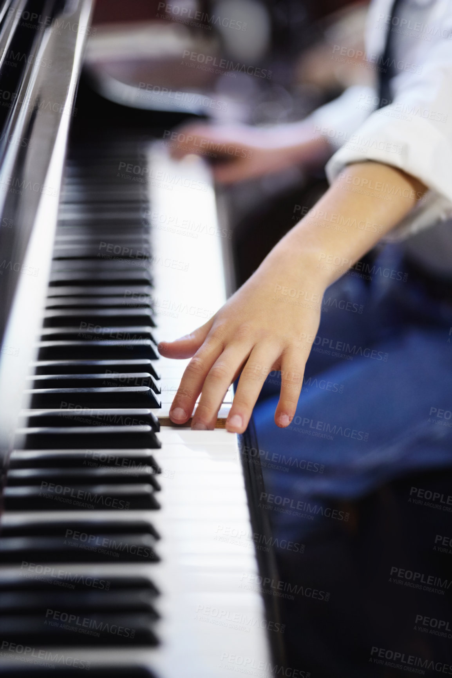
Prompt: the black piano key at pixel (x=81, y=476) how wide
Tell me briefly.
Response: In reality, the black piano key at pixel (x=81, y=476) is 9 mm wide.

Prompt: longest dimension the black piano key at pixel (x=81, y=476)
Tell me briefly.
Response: The maximum extent of the black piano key at pixel (x=81, y=476) is roughly 93 mm.

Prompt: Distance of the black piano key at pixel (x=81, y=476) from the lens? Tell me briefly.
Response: The distance between the lens and the black piano key at pixel (x=81, y=476) is 414 mm.

